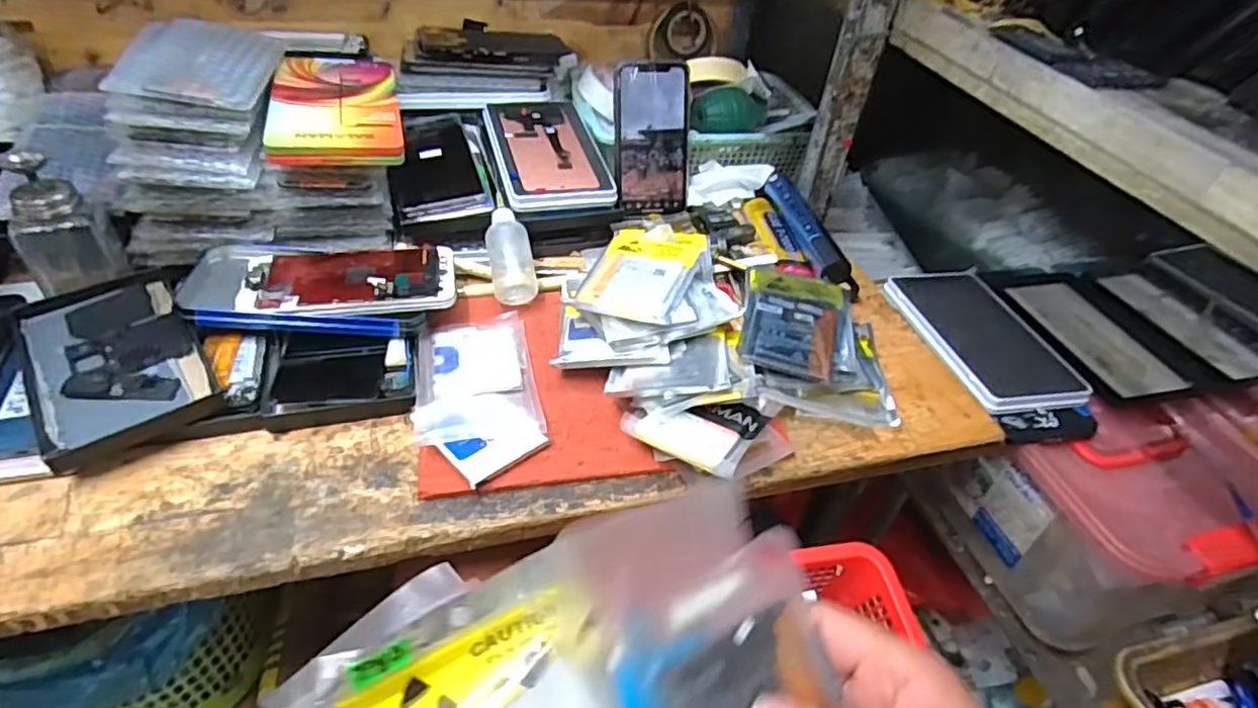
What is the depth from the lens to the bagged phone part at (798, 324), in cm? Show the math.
Edges: (742, 327), (853, 327)
Physical size across the view ≈ 9.0 cm
Size in pixels = 853 - 742 = 111 px
Focal length ≈ 660 px
Distance from the camera = focal length × physical size / size in pixels = 660 × 9.0 / 111 = 53.5 cm
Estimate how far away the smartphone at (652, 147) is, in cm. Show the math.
Edges: (652, 62), (652, 213)
Physical size across the view ≈ 15.3 cm
Size in pixels = 213 - 62 = 151 px
Distance from the camera = focal length × physical size / size in pixels = 660 × 15.3 / 151 = 66.9 cm
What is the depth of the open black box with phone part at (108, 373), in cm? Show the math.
Edges: (28, 404), (197, 334)
Physical size across the view ≈ 12.9 cm
Size in pixels = √((197 - 28)² + (404 - 334)²) = 183 px
Distance from the camera = focal length × physical size / size in pixels = 660 × 12.9 / 183 = 46.5 cm
